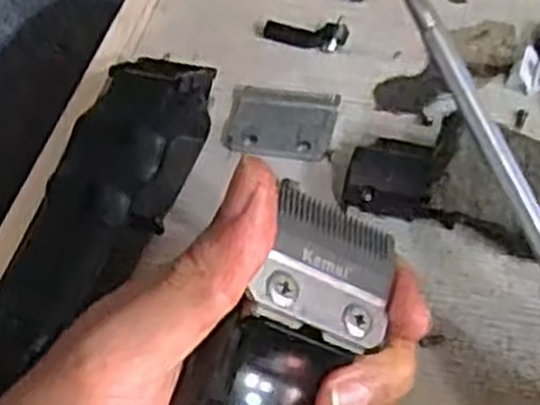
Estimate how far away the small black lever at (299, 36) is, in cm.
42.8
